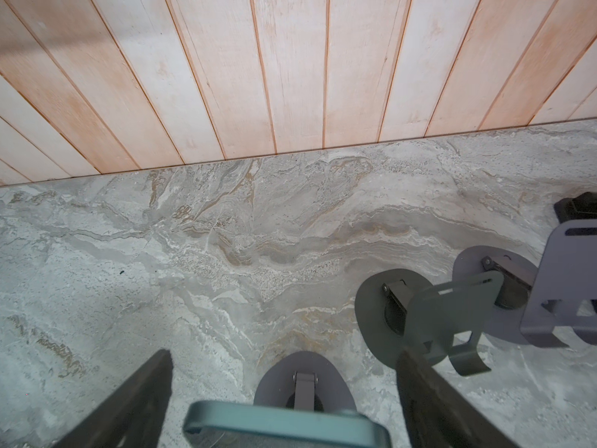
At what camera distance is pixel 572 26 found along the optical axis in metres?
0.26

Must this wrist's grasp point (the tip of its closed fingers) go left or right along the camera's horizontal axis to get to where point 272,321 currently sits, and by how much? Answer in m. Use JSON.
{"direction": "left", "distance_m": 0.022}

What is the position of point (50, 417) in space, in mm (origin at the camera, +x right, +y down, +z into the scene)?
(-231, 169, 223)

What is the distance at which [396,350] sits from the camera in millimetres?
230

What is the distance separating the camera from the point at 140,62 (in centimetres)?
25.8

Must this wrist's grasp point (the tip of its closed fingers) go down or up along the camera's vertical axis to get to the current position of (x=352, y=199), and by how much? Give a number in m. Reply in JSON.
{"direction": "up", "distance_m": 0.077}

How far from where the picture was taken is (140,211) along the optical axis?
0.32 meters

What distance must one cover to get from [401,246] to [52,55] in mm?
413

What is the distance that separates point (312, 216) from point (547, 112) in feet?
1.12

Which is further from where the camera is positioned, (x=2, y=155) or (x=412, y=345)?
(x=2, y=155)

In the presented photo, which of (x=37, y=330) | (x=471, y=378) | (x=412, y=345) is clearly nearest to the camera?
(x=412, y=345)

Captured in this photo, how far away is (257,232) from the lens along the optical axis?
29.4 centimetres

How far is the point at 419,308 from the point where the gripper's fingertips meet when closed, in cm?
9.9

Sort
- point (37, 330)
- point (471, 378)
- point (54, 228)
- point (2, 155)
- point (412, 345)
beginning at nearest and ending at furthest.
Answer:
1. point (412, 345)
2. point (471, 378)
3. point (37, 330)
4. point (54, 228)
5. point (2, 155)

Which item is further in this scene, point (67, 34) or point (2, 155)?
point (2, 155)

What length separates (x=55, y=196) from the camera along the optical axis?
0.34m

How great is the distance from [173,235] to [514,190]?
40.1cm

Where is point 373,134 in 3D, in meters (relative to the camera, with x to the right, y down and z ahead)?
(0.103, -0.116, 0.351)

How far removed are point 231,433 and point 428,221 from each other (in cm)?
27.1

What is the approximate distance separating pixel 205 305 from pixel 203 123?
21.4 centimetres

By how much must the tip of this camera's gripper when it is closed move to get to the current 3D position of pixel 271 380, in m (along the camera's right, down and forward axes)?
(-0.021, 0.082, 0.130)

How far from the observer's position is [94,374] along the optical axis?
23.7cm

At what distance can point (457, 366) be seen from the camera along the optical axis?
190 mm

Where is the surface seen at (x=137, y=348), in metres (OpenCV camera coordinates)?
(-0.162, 0.117, 0.245)

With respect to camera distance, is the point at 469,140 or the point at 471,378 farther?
the point at 469,140

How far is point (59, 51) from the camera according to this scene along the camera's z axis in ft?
0.80

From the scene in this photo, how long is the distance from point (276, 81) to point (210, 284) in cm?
22.6
